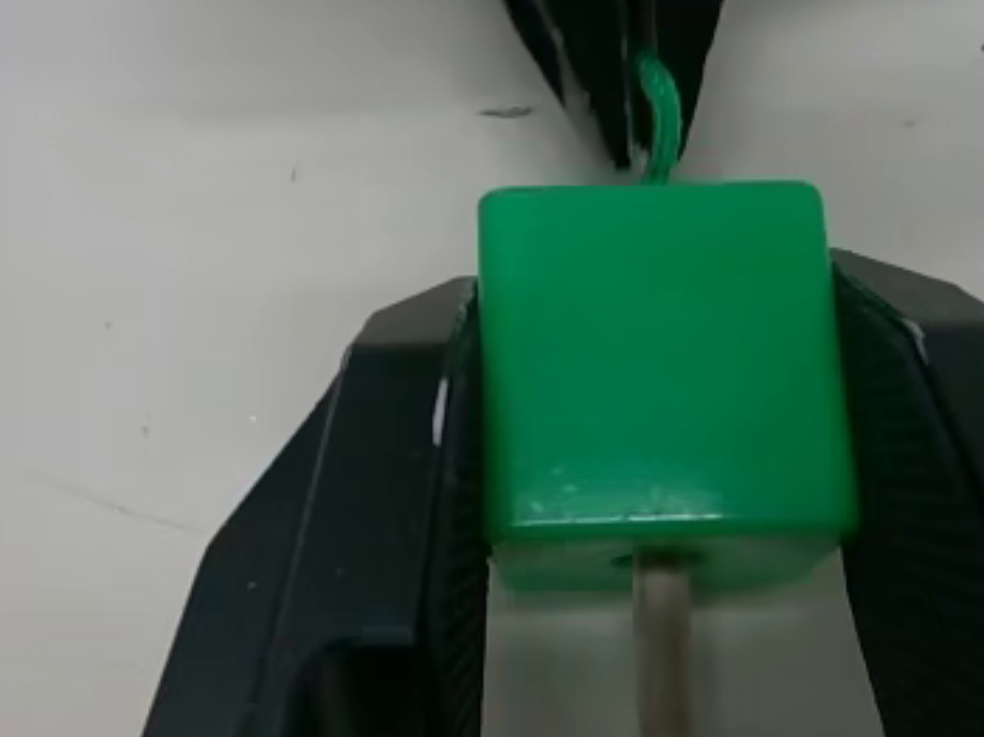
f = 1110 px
Input: Do you know how wide the green cube is in cm? Digits only.
Output: 2.7
